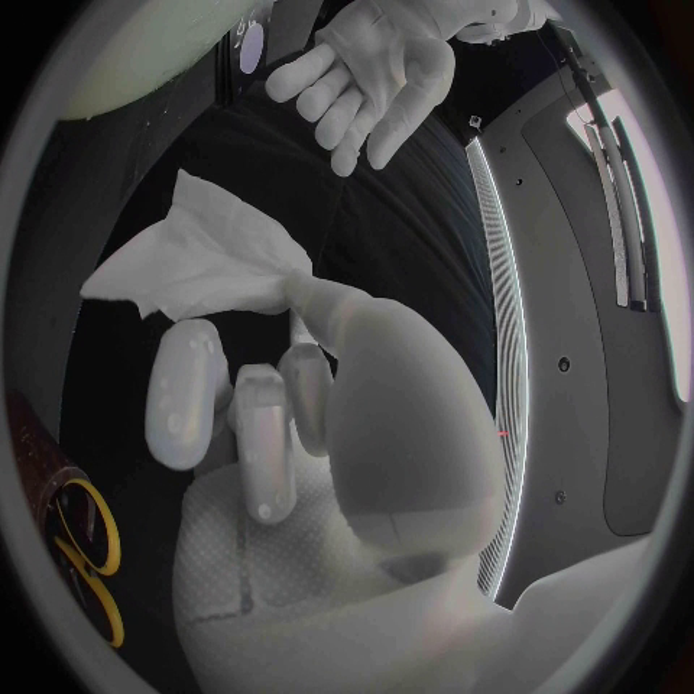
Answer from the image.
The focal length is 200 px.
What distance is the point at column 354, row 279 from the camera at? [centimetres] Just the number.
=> 66.2
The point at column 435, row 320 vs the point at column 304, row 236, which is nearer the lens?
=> point at column 304, row 236
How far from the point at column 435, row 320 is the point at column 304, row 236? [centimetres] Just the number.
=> 64.3
